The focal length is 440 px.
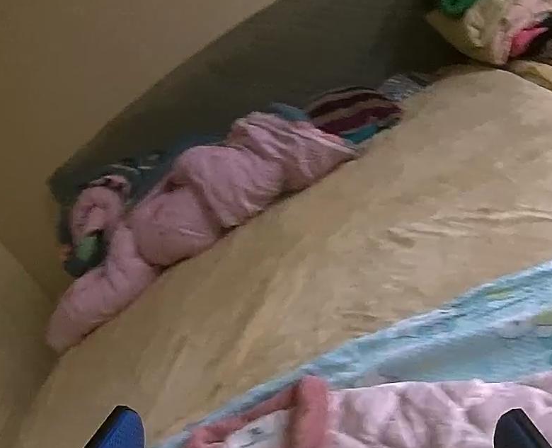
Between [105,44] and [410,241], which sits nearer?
[410,241]

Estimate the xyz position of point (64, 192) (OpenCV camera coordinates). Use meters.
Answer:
(-1.117, -0.197, 2.106)

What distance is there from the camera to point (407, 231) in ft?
2.529

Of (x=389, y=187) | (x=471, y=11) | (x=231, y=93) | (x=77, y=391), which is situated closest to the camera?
(x=389, y=187)

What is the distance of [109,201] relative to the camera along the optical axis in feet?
5.333

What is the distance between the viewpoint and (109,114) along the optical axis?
2141 millimetres

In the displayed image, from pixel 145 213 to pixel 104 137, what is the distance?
83.5cm

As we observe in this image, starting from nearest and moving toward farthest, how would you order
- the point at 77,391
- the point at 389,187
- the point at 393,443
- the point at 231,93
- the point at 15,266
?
1. the point at 393,443
2. the point at 389,187
3. the point at 77,391
4. the point at 231,93
5. the point at 15,266

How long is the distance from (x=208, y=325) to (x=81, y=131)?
1718 mm

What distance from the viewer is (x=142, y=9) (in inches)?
75.60

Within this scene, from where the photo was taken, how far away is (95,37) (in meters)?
1.981

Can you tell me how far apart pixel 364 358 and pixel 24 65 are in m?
2.423

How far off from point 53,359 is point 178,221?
1.771 meters

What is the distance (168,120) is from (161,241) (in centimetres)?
76.1

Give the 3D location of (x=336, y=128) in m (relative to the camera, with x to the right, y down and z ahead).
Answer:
(0.183, -0.302, 1.334)

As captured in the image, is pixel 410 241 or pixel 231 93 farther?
pixel 231 93

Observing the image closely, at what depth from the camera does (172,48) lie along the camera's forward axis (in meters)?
1.992

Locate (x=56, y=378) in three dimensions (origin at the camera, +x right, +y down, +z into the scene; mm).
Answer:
(-790, 509, 1330)

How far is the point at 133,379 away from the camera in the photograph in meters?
0.966

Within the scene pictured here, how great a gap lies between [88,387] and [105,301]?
0.409 meters

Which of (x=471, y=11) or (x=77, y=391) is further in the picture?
(x=471, y=11)

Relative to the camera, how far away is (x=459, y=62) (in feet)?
5.428

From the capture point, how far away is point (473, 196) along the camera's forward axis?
735 mm
